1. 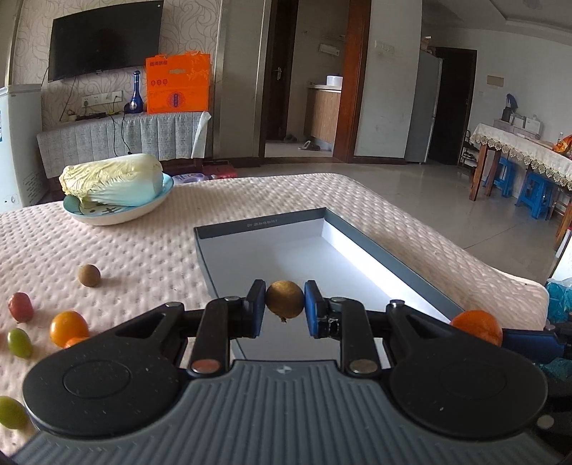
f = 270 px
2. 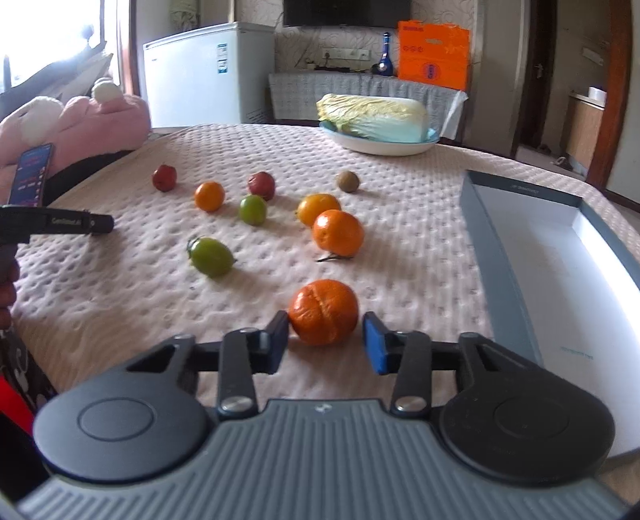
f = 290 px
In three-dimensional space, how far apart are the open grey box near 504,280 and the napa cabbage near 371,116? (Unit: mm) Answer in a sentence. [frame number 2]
In the real scene, the open grey box near 504,280 and the napa cabbage near 371,116 are separated by 359 millimetres, point to point.

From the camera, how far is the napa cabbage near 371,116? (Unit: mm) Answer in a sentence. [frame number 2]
From the lens, the napa cabbage near 371,116 is about 435 millimetres away.

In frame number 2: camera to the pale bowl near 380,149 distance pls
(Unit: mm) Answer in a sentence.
The pale bowl near 380,149 has a depth from the camera of 405 millimetres.

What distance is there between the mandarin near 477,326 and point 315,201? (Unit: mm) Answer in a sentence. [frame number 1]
The distance from the mandarin near 477,326 to point 315,201 is 383 millimetres.

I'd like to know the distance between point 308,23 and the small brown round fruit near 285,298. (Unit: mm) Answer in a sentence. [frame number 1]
The distance of point 308,23 from the small brown round fruit near 285,298 is about 3848 millimetres.

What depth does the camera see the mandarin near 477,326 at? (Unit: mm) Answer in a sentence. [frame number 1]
The mandarin near 477,326 lies at roughly 102 millimetres from the camera.

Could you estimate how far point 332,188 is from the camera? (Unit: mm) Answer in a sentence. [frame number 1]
In camera coordinates, point 332,188 has a depth of 540 millimetres.

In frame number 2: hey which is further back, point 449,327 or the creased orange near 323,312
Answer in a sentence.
Ranking point 449,327 and the creased orange near 323,312 by depth, the farther comes out as point 449,327.

